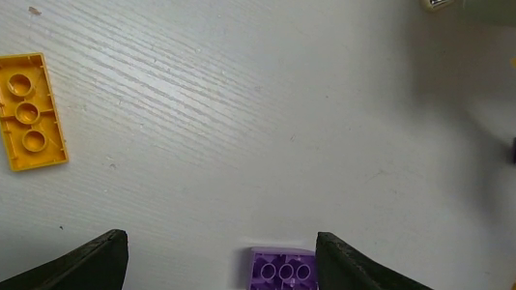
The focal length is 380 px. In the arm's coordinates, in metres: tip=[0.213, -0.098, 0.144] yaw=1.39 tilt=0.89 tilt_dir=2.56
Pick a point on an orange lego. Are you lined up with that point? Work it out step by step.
Orange lego: pixel (18, 79)
Going straight down, the gripper lands at: (145, 206)
Error right in the picture ≈ -0.075 m
Error up in the picture ≈ 0.079 m
Picture right, in the arm's axes = (cos(yaw), sin(yaw)) = (cos(1.39), sin(1.39)) = (0.180, 0.984)
Picture up, in the arm's axes = (-sin(yaw), cos(yaw)) = (-0.984, 0.180)
Move = error right · picture right + error up · picture up = -0.075 · (0.180, 0.984) + 0.079 · (-0.984, 0.180) = (-0.091, -0.060) m
New position = tip + move = (0.213, -0.098) + (-0.091, -0.060) = (0.122, -0.158) m
Distance to move = √((-0.091)² + (-0.060)²) = 0.109 m
Lined up (within 0.02 m)? 0.109 ≥ 0.02, so no
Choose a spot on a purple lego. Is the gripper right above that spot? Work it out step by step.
Purple lego: pixel (280, 270)
Going straight down, the gripper lands at: (145, 206)
Error right in the picture ≈ 0.099 m
Error up in the picture ≈ -0.053 m
Picture right, in the arm's axes = (cos(yaw), sin(yaw)) = (cos(1.39), sin(1.39)) = (0.180, 0.984)
Picture up, in the arm's axes = (-sin(yaw), cos(yaw)) = (-0.984, 0.180)
Move = error right · picture right + error up · picture up = 0.099 · (0.180, 0.984) + (-0.053) · (-0.984, 0.180) = (0.070, 0.088) m
New position = tip + move = (0.213, -0.098) + (0.070, 0.088) = (0.283, -0.010) m
Distance to move = √(0.070² + 0.088²) = 0.112 m
Lined up (within 0.02 m)? 0.112 ≥ 0.02, so no
